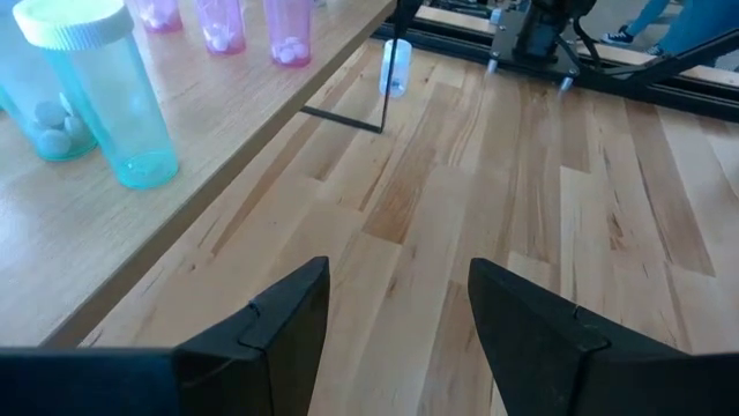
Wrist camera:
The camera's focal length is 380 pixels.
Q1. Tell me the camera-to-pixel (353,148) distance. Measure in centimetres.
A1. The depth is 39.5 cm.

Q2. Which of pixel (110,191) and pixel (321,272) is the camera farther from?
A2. Pixel (110,191) lies farther out.

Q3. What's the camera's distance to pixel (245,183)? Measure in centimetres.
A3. Close to 34.8 cm.

